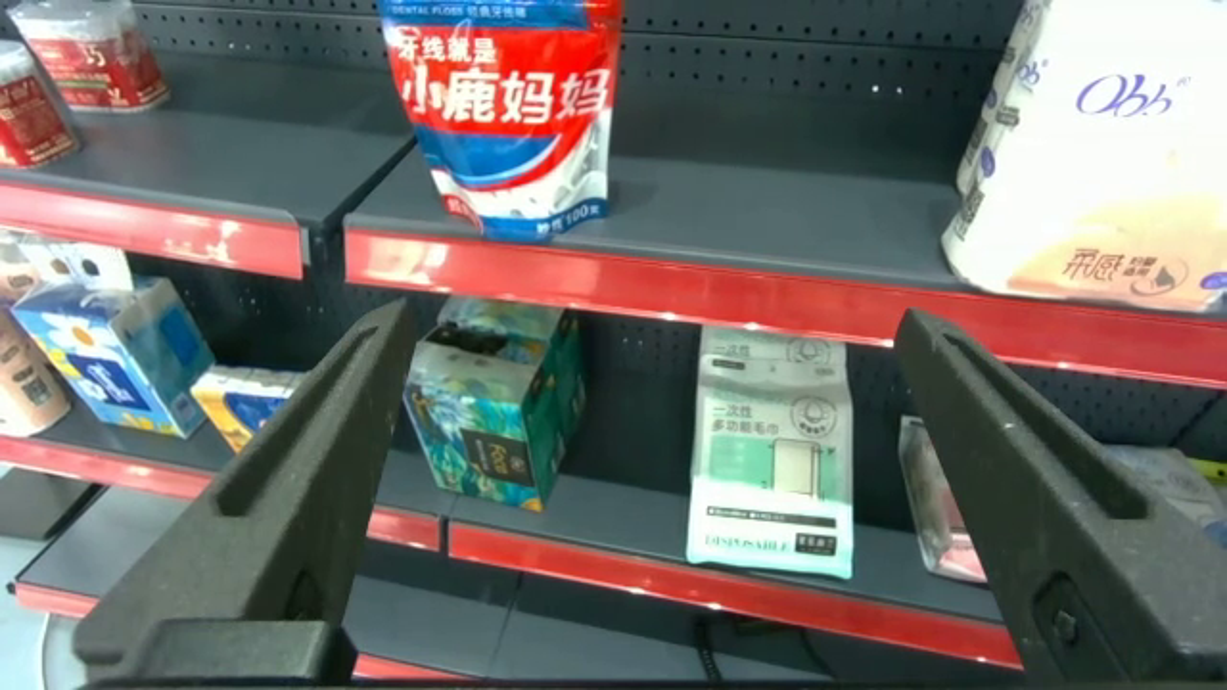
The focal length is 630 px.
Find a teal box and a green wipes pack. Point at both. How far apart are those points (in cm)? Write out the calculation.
Teal box: pixel (117, 336), depth ≈ 63.0 cm
Green wipes pack: pixel (773, 411), depth ≈ 67.5 cm
Difference across the image ≈ 67.3 cm
Depth difference = 67.5 - 63.0 = 4.5 cm
Straight-line distance = √(difference across the image² + depth difference²) = √(67.3² + 4.5²) = 67.5 cm
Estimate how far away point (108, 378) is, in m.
0.674
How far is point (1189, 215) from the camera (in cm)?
33.1
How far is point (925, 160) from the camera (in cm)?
50.7
